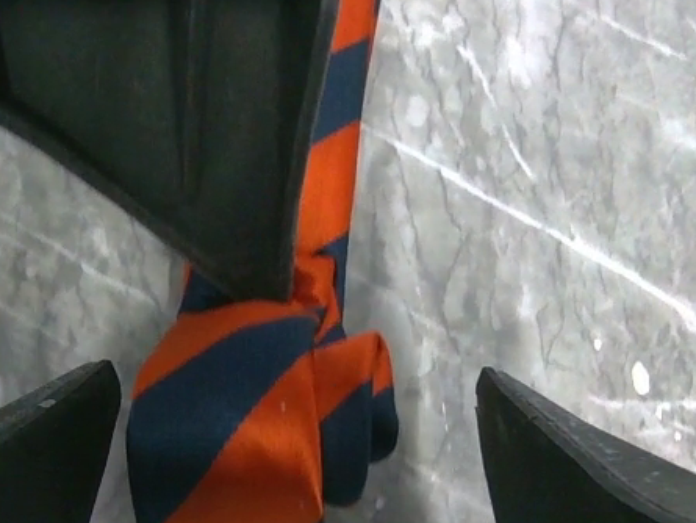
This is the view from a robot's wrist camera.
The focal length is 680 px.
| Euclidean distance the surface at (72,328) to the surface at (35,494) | 0.07 m |
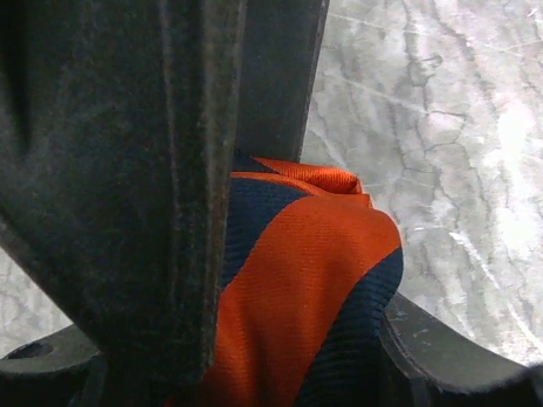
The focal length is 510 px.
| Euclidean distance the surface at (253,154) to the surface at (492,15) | 0.09 m |
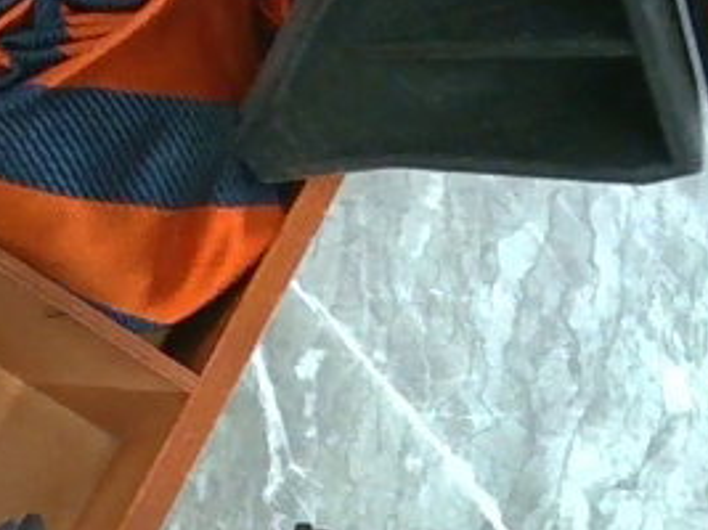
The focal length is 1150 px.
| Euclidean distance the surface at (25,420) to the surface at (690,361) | 0.18 m |
